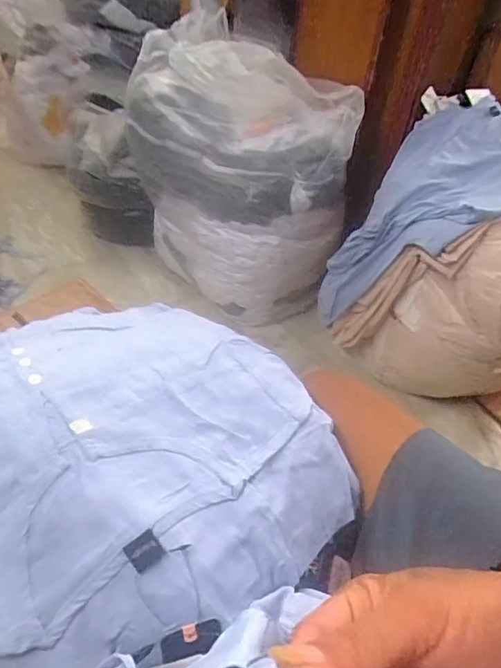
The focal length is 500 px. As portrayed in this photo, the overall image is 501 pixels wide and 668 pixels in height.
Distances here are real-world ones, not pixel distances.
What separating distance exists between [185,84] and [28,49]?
0.84 metres

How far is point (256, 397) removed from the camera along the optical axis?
492 mm

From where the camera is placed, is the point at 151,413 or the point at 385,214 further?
the point at 385,214

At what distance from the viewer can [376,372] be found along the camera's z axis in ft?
4.31

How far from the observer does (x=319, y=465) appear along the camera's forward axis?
0.47 metres

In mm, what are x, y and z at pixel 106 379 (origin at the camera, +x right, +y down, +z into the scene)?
(-137, 43, 473)

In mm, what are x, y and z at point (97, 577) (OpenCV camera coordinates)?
(-115, 183, 373)

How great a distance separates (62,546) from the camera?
0.38 m

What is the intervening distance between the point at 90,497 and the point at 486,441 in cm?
107.1

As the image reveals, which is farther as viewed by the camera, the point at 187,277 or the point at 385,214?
the point at 187,277

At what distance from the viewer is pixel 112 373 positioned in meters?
0.48

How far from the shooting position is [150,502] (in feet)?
1.32

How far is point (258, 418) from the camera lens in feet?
1.56

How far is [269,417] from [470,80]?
1.16 metres

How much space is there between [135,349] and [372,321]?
80.7cm

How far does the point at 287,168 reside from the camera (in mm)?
1127

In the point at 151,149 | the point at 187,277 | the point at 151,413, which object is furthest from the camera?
the point at 187,277

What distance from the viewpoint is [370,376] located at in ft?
4.46

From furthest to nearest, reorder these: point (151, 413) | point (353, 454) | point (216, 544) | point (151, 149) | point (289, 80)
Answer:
point (151, 149) > point (289, 80) > point (353, 454) > point (151, 413) > point (216, 544)

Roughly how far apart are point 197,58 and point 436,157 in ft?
1.87

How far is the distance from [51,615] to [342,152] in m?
1.07

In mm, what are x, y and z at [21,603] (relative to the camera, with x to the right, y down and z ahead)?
(-171, 202, 370)

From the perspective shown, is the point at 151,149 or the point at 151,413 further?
the point at 151,149
